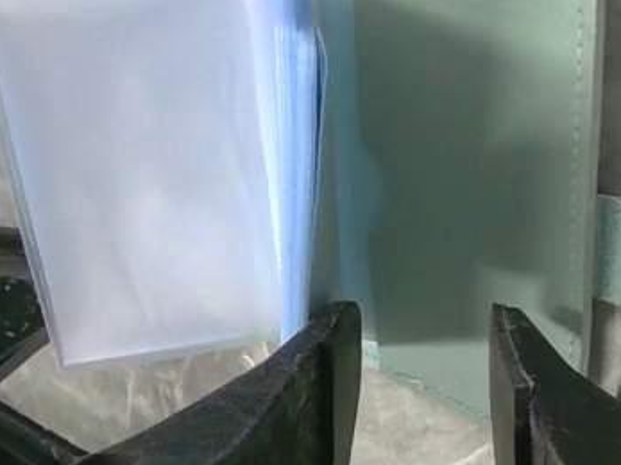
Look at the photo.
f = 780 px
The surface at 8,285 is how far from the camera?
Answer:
227 millimeters
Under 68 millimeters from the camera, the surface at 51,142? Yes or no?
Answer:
No
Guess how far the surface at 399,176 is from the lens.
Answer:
165 millimeters
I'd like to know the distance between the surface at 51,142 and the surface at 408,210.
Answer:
75 millimeters
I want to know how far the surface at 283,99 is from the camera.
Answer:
147 millimeters
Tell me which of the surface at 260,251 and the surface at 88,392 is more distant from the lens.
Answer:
The surface at 88,392
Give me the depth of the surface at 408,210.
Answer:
167 millimeters
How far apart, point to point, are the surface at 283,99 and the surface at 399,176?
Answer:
32 millimeters
